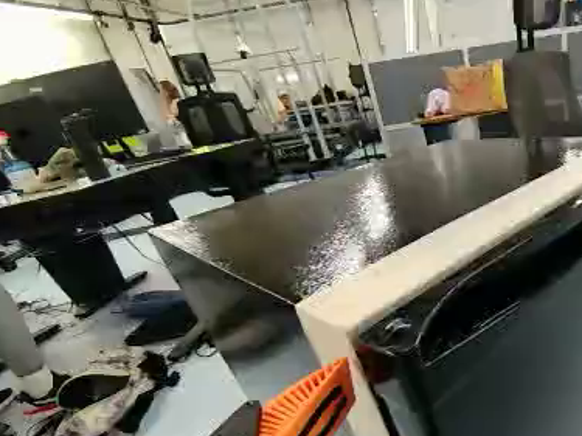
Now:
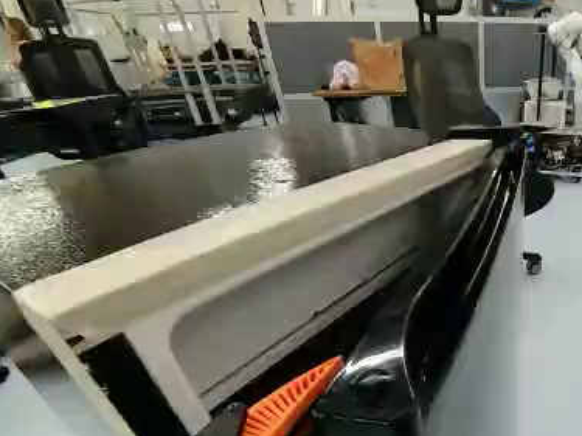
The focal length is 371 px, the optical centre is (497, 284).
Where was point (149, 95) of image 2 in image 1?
[277, 137]
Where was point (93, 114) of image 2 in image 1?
[238, 156]
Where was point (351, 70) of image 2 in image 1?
[444, 96]
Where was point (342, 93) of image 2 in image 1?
[437, 119]
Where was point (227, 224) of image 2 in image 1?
[480, 231]
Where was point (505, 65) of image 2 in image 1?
out of view
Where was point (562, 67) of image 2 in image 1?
out of view
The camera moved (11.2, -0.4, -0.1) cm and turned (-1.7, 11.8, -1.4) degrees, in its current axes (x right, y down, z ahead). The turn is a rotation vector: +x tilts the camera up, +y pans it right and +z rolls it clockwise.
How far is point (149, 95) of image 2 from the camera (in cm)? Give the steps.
Same point in image 1: (277, 137)
Lens distortion: too large to triangulate
Depth by eye ≈ 407.9 cm
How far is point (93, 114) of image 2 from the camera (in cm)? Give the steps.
Same point in image 1: (238, 156)
Lens distortion: too large to triangulate
Depth by eye ≈ 155.1 cm
